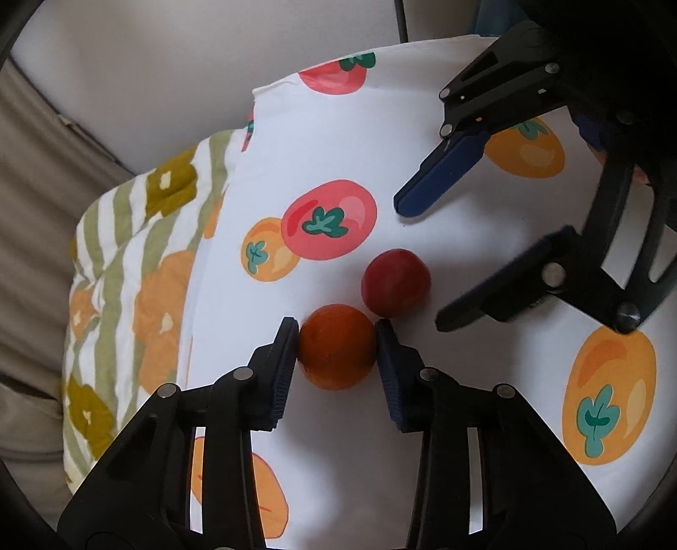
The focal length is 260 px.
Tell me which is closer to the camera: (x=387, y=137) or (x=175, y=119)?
(x=387, y=137)

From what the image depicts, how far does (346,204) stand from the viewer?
16.6 cm

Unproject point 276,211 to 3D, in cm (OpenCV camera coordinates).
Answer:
(-4.3, -3.4, 18.1)

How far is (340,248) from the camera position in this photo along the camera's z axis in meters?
0.154

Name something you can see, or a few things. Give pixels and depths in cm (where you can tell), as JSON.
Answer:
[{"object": "red plum", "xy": [397, 282], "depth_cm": 11.1}, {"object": "white fruit-print cloth", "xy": [522, 359], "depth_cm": 9.9}, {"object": "white wall", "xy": [169, 63]}, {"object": "orange tangerine", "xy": [337, 353], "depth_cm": 10.0}]

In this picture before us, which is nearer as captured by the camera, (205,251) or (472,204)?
(472,204)

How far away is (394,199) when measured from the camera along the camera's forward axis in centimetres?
12.7

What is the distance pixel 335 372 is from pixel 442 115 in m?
0.199

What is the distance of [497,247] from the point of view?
0.126 m

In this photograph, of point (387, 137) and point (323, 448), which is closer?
point (323, 448)

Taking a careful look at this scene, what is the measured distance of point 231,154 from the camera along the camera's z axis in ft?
1.480

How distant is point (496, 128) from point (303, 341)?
12.9 centimetres

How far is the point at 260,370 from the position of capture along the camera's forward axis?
7.8cm

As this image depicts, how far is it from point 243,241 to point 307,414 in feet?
0.406

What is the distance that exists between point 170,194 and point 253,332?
1.896ft

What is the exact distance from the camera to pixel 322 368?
0.100m

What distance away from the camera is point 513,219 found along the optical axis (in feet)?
0.422

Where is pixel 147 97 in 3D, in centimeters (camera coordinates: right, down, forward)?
(-62.8, -53.5, 56.5)
